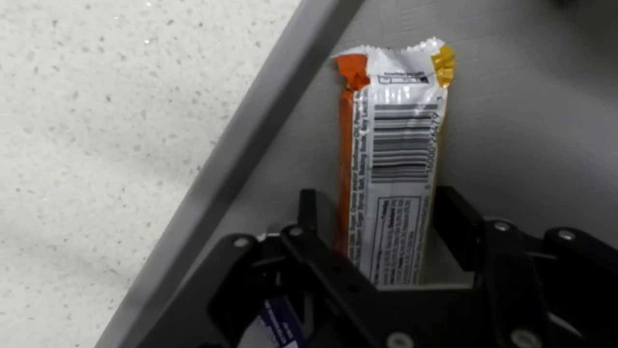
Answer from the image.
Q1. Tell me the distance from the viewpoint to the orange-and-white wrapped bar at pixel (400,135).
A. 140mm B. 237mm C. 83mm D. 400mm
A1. A

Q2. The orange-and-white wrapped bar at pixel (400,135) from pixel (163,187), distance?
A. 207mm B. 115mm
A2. B

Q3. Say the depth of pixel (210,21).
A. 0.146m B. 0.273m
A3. A

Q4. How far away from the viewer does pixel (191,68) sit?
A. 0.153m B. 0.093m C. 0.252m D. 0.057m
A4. A

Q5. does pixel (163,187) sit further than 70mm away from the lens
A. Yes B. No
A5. A

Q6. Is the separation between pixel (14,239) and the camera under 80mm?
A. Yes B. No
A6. B

